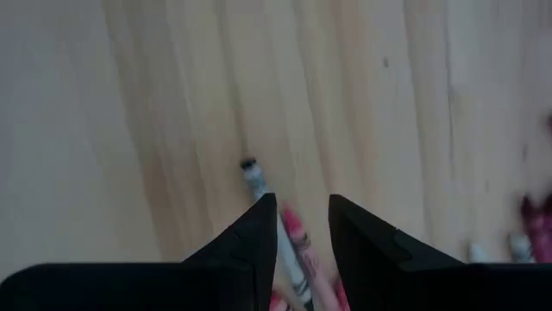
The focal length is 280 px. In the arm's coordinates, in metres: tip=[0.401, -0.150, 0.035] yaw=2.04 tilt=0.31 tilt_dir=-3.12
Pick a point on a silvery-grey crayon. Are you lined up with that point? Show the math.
Silvery-grey crayon: at (254, 177)
Spot straight below the gripper: (287, 187)
Offset right in the image: about -0.017 m
Offset up in the image: about 0.005 m
Image right, in the arm's axes = (cos(yaw), sin(yaw)) = (cos(2.04), sin(2.04)) = (-0.452, 0.892)
Image up, in the arm's axes = (-sin(yaw), cos(yaw)) = (-0.892, -0.452)
Move = offset right * image right + offset up * image up = -0.017 * (-0.452, 0.892) + 0.005 * (-0.892, -0.452) = (0.003, -0.017) m
New position = tip + move = (0.401, -0.150) + (0.003, -0.017) = (0.404, -0.167) m
Length of the move = sqrt(0.003^2 + (-0.017)^2) = 0.017 m
Lined up (within 0.02 m)? 0.017 < 0.02, so yes
